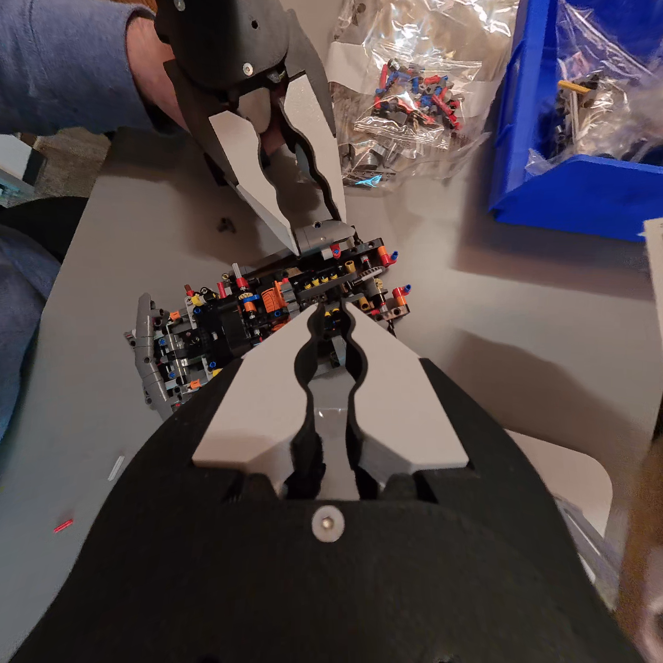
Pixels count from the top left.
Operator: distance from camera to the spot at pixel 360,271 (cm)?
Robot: ~25.3 centimeters
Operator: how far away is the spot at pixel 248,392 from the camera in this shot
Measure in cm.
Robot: ~8.1 centimeters
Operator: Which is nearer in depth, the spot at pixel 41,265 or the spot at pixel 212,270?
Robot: the spot at pixel 212,270
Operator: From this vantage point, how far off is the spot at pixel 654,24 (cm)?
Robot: ~22.5 centimeters
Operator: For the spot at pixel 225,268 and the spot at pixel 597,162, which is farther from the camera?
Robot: the spot at pixel 225,268
